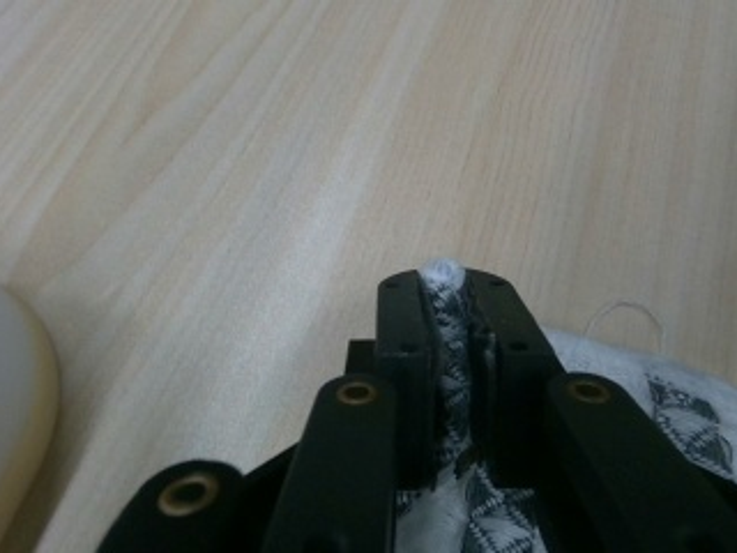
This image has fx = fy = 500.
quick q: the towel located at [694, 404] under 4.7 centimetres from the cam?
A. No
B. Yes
A. No
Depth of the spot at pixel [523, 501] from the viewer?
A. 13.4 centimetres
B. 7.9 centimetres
B. 7.9 centimetres
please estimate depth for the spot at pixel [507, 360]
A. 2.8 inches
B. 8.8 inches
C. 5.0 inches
A. 2.8 inches
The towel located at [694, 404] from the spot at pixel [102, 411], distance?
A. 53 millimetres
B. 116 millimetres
B. 116 millimetres
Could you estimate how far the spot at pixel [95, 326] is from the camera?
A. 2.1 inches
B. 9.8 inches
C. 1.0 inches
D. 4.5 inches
D. 4.5 inches
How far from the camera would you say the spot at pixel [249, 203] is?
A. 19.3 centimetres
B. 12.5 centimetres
B. 12.5 centimetres
